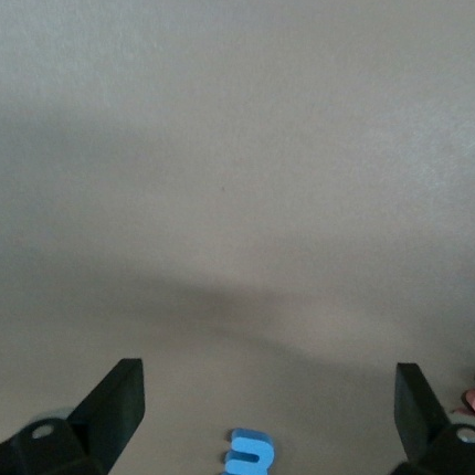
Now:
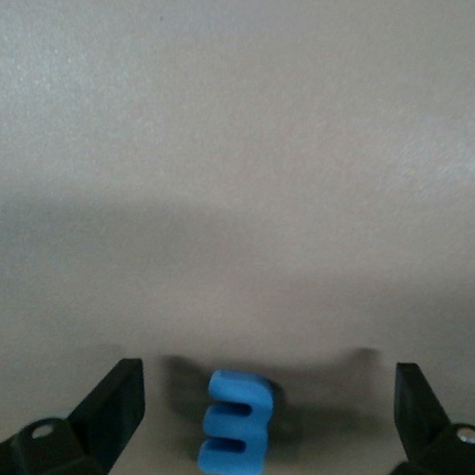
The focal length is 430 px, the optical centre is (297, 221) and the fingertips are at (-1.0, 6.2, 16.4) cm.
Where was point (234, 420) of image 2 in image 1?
[246, 464]
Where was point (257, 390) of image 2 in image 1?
[264, 445]
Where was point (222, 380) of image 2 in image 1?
[238, 438]
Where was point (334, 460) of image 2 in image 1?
out of view
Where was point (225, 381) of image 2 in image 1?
[240, 438]
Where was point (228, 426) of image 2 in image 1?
[241, 467]
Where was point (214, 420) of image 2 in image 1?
[231, 463]
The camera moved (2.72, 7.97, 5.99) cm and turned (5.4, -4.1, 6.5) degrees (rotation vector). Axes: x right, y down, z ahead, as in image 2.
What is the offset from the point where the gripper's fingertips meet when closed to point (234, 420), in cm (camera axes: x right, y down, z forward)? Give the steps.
In image 1: (246, 464)
Lens distortion: small
Without the rotation = (246, 464) rotated by (-5.4, 4.1, -6.5) degrees = (307, 522)
Shift in y = 522 - 420 = 102 px
Pixels from centre = 522 - 221 = 301 px
Depth = (focal length * move down - pixels from centre * move ahead) / shift = (430 * 7.97 - 301 * 5.99) / 102 = (3427.1 - 1802.99) / 102 = 1624.11 / 102 = 15.9 cm
Right of the camera = (x - centre x) * depth / focal length = (234 - 297) * 15.9 / 430 = -2.3 cm
Down from the camera = (y - centre y) * depth / focal length = (420 - 221) * 15.9 / 430 = 7.4 cm
From the fingertips = (right, down, depth) - fingertips = (-2.3, 7.4, 15.9) - (-1.0, 6.2, 16.4) = (-1.3, 1.2, -0.5) cm
Would closing now pinch that exact spot? maybe
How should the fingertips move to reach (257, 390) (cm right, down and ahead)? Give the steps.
In image 1: (264, 445)
Lens distortion: small
Without the rotation = (264, 445) rotated by (-5.4, 4.1, -6.5) degrees = (323, 500)
Shift in y = 500 - 390 = 110 px
Pixels from centre = 500 - 221 = 279 px
Depth = (focal length * move down - pixels from centre * move ahead) / shift = (430 * 7.97 - 279 * 5.99) / 110 = (3427.1 - 1671.21) / 110 = 1755.89 / 110 = 16.0 cm
Right of the camera = (x - centre x) * depth / focal length = (257 - 297) * 16.0 / 430 = -1.5 cm
Down from the camera = (y - centre y) * depth / focal length = (390 - 221) * 16.0 / 430 = 6.3 cm
From the fingertips = (right, down, depth) - fingertips = (-1.5, 6.3, 16.0) - (-1.0, 6.2, 16.4) = (-0.5, 0.1, -0.4) cm
Would closing now pinch that exact spot? yes
